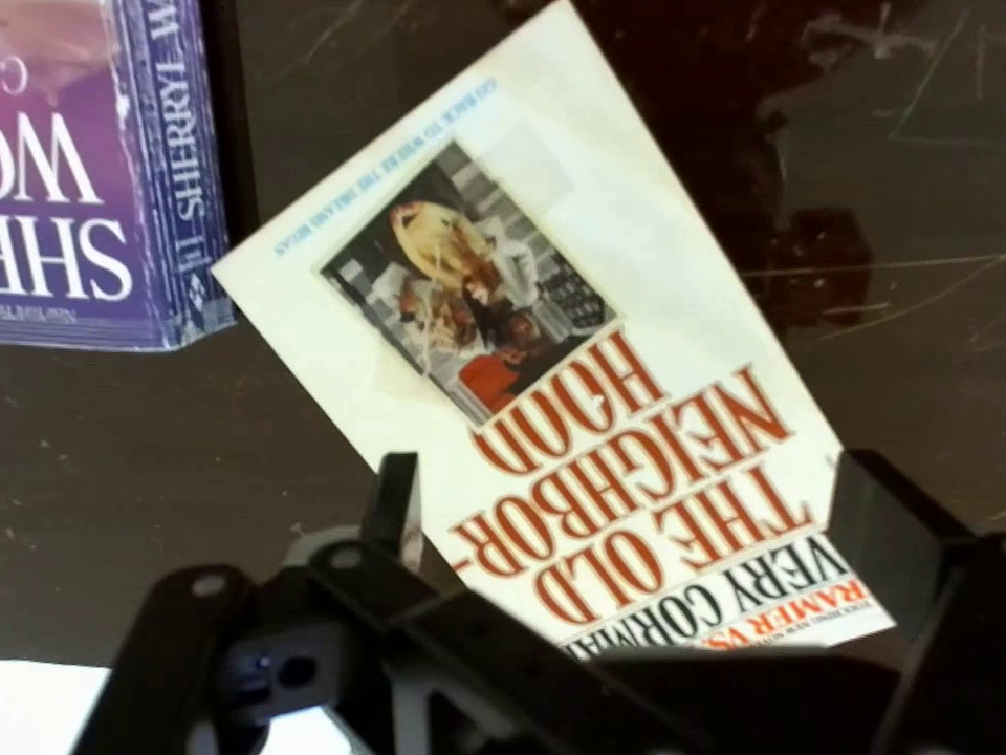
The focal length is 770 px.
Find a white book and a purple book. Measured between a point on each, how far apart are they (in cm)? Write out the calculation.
White book: pixel (494, 297), depth ≈ 18.5 cm
Purple book: pixel (18, 223), depth ≈ 18.6 cm
Offset across the image ≈ 11.6 cm
Depth offset = 18.6 - 18.5 = 0.1 cm
Straight-line distance = sqrt(offset across the image^2 + depth offset^2) = sqrt(11.6^2 + 0.1^2) = 11.6 cm
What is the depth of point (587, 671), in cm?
8.4
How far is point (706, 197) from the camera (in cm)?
18.7
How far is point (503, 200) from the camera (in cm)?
17.6
